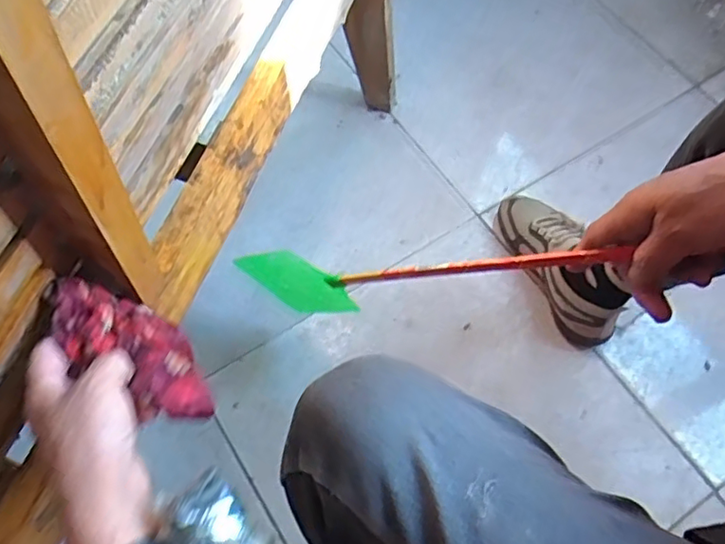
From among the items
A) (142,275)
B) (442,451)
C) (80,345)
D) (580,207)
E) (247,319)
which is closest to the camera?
(442,451)

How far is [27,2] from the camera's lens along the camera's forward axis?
259mm

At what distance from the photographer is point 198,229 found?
1.946ft

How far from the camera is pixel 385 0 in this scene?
83.5 cm

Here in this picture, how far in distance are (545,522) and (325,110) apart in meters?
0.790

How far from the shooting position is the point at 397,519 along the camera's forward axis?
1.179 feet

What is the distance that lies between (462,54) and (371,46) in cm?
21.8

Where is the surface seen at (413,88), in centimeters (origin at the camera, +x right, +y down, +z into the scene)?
(8.6, -31.1, 103.9)

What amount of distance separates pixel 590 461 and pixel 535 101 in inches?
24.08

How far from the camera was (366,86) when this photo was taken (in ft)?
3.189

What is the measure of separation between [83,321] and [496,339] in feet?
1.948

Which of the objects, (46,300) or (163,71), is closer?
(46,300)

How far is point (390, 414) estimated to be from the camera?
38.4cm

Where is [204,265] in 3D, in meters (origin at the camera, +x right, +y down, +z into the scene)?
(-0.163, -0.007, 0.627)

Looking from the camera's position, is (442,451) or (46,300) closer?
(442,451)

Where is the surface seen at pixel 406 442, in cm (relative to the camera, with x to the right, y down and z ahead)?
(2.7, 10.3, 37.0)

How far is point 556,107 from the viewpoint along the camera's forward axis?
107.1 cm

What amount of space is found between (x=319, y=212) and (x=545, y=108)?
0.455 meters

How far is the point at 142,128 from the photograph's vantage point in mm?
495

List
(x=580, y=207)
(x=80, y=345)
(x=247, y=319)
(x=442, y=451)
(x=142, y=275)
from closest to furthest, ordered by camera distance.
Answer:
1. (x=442, y=451)
2. (x=80, y=345)
3. (x=142, y=275)
4. (x=247, y=319)
5. (x=580, y=207)

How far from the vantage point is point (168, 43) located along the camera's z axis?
480 millimetres

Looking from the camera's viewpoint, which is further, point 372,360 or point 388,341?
point 388,341

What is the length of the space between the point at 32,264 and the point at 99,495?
17.1 cm
